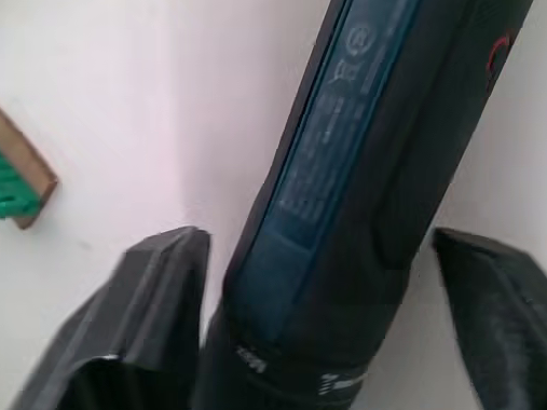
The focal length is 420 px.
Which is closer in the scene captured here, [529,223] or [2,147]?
[529,223]

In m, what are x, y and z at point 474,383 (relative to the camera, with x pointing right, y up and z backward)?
(0.039, -0.035, -0.080)

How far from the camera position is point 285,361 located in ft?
0.268

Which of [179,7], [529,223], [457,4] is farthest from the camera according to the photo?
[179,7]

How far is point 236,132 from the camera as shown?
4.72 inches

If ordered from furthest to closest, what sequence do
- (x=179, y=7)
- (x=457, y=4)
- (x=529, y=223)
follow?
(x=179, y=7) > (x=529, y=223) > (x=457, y=4)

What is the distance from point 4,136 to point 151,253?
0.372ft

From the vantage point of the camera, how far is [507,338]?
6.7cm

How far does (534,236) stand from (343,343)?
0.047 m

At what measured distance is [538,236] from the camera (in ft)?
0.286

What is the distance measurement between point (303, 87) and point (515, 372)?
61 mm

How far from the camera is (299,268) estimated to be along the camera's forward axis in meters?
0.077

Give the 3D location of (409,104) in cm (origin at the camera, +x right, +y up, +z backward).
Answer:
(2.3, 1.7, -6.9)

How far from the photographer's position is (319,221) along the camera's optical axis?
2.95 inches

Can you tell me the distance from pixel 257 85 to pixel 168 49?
1.32 inches

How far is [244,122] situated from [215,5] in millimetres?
35

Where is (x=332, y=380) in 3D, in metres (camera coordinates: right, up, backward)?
(0.012, -0.036, -0.085)

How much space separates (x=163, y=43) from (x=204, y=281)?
0.252 ft

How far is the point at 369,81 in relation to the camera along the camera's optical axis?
70 mm

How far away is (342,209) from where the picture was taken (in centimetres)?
7.3

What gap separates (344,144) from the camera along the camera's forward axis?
0.072m

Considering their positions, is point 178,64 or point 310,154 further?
point 178,64

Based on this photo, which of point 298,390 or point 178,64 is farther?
point 178,64
